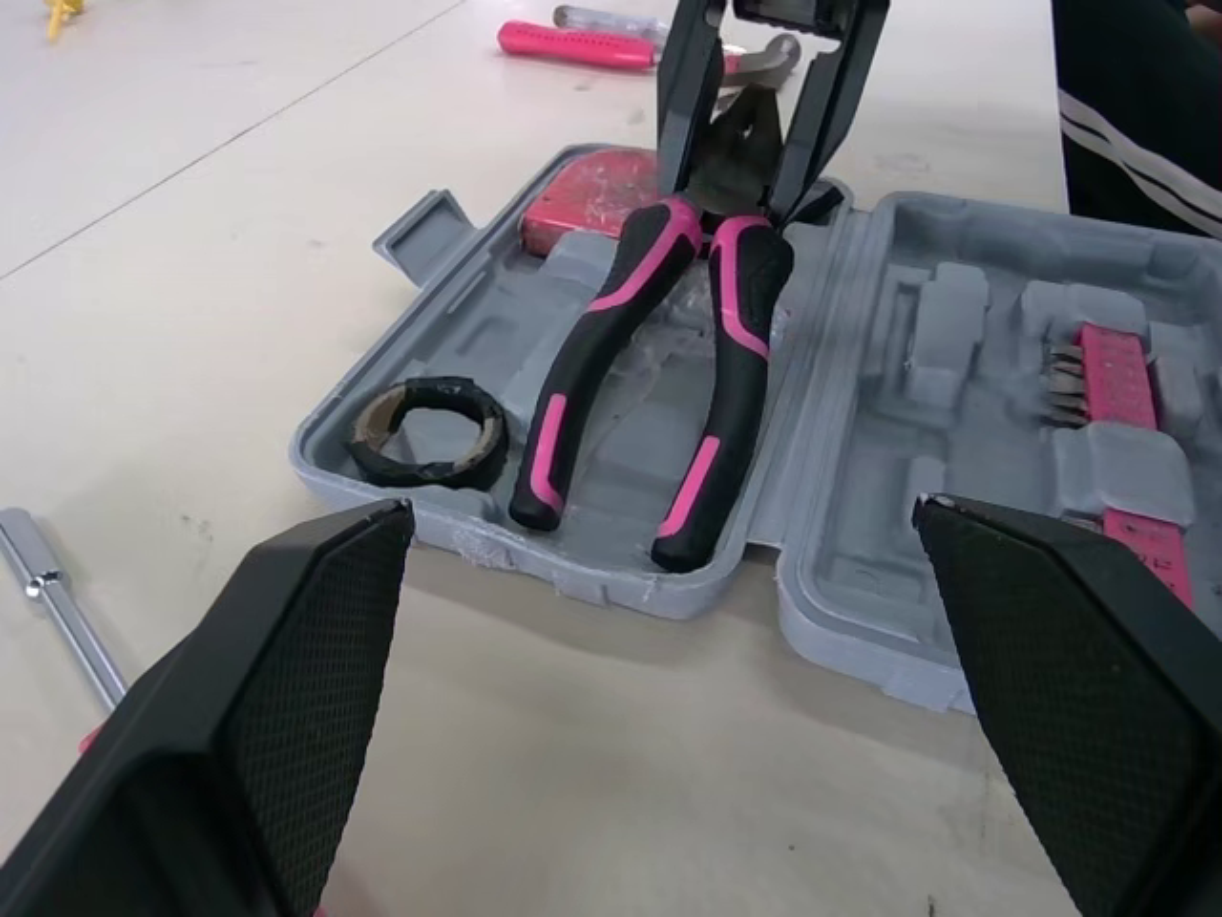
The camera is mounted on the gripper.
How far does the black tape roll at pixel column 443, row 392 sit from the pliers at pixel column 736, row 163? Around 10.9cm.
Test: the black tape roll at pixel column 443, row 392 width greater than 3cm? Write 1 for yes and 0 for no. 1
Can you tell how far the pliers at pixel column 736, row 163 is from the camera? It's roughly 22.0cm from the lens.
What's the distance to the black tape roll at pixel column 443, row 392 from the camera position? Estimated at 21.1cm.
